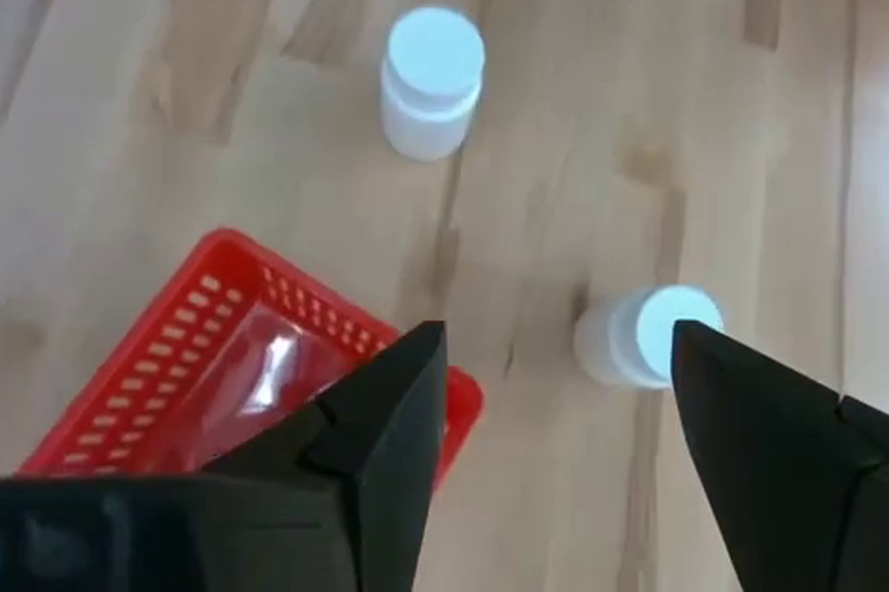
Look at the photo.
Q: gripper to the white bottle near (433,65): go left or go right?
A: left
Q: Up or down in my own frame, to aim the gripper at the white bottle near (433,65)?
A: up
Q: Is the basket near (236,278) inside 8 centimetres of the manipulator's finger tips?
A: no
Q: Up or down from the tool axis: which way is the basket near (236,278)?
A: down
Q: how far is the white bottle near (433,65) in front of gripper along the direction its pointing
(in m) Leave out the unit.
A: 0.140
